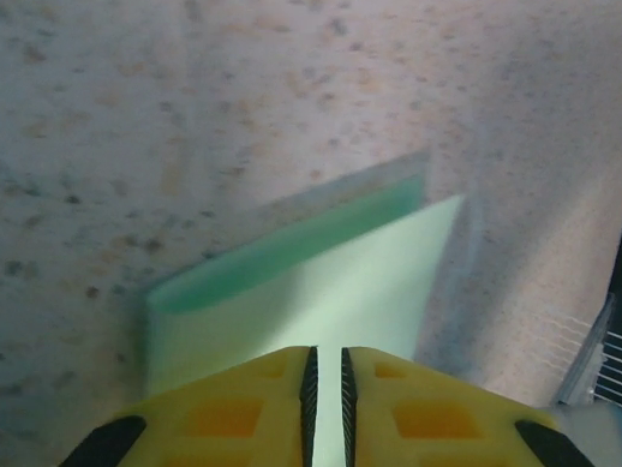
How far must you still advance to be level with the paper @ (335, 283)? A rough figure will do. Spell it out. Three centimetres
